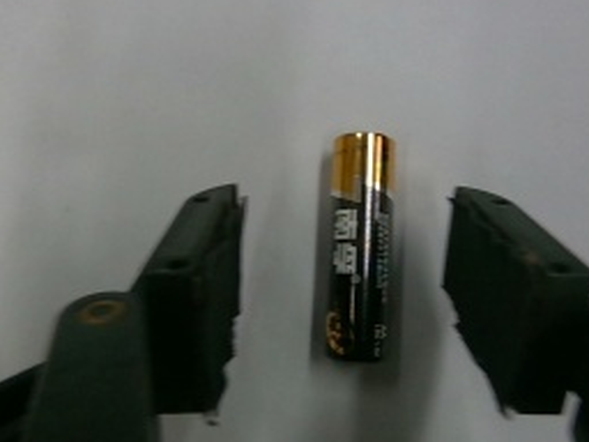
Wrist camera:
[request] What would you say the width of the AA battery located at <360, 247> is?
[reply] approx. 0.012 metres
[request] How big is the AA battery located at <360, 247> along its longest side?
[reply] approx. 0.049 metres
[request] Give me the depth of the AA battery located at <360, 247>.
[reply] approx. 0.106 metres
